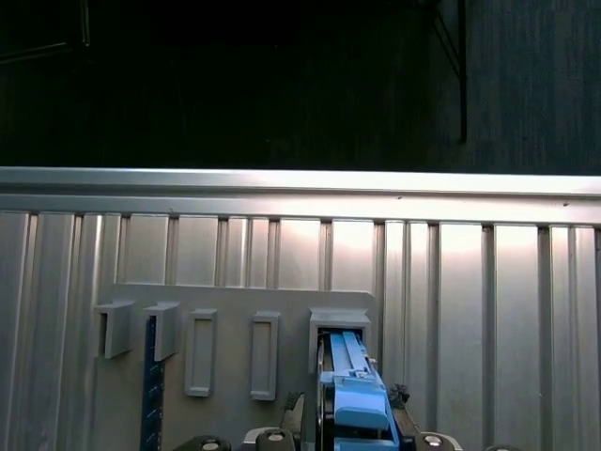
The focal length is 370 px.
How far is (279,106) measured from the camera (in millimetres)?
1084

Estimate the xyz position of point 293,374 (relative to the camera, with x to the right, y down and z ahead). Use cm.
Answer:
(-0.5, 10.4, 26.6)

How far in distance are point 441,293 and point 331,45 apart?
3.288 ft

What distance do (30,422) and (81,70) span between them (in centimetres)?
117.4

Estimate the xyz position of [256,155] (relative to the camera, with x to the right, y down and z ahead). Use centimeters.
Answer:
(-12.6, -21.4, 107.6)

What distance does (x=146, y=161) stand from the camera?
1.105m

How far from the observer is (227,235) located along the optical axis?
281 mm

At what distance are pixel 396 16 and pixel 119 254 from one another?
1104mm

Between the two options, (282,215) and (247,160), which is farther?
(247,160)

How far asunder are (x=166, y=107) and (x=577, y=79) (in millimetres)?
1193

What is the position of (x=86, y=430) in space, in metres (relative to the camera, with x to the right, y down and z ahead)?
(-0.161, 0.152, 0.277)

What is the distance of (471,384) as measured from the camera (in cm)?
26.9

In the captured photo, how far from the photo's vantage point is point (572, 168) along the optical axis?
1.021 meters

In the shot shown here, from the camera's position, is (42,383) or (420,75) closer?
(42,383)

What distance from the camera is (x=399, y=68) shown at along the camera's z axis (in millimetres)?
1069

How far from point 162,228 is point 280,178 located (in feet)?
0.318

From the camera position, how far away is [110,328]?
0.830ft

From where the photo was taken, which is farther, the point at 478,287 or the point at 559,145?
the point at 559,145

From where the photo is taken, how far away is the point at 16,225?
0.285 metres

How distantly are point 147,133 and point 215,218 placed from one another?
0.962m

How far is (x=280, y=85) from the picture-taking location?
3.568 feet
